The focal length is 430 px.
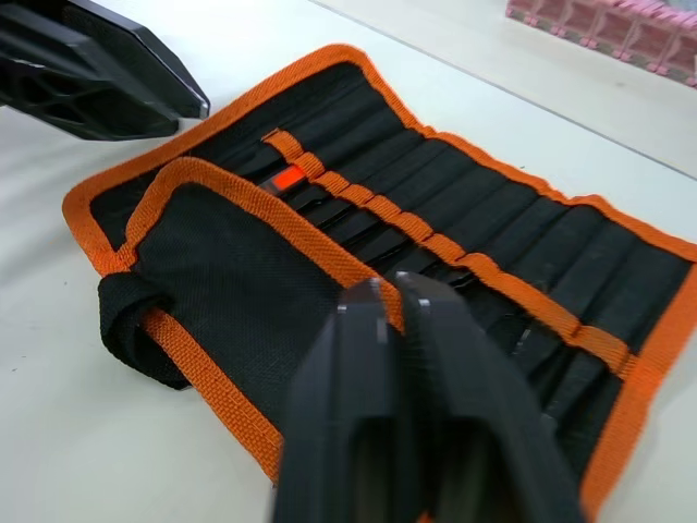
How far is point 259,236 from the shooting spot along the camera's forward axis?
0.158 meters

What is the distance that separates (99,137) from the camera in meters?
0.147

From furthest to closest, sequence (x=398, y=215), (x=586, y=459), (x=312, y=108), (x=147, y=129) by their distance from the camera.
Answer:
(x=312, y=108) > (x=398, y=215) > (x=147, y=129) > (x=586, y=459)

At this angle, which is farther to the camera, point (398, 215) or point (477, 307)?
point (398, 215)

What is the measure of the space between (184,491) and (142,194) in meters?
0.125

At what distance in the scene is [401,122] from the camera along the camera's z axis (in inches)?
8.81

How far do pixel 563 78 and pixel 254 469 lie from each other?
29.9 centimetres

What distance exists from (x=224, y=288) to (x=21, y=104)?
9.1 cm

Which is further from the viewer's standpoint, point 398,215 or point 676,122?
point 676,122

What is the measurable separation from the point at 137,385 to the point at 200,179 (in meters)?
0.084

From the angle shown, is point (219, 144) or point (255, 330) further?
point (219, 144)

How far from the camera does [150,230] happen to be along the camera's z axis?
0.167m

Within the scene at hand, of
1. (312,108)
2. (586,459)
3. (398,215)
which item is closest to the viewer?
(586,459)

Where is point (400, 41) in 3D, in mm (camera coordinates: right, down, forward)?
(40, -168, 325)

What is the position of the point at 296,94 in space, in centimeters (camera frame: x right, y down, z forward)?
(-2.7, -8.7, 22.2)

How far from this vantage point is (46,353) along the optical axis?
0.142 meters

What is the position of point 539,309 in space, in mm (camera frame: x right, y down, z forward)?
(65, 17, 144)

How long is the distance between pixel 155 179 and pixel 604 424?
0.185 meters

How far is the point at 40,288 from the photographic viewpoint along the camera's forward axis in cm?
16.0

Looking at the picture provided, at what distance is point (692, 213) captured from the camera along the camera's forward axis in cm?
19.0

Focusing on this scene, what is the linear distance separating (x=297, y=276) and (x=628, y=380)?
109 millimetres

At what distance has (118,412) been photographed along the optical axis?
0.128m

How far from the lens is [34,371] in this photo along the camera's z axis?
138 millimetres
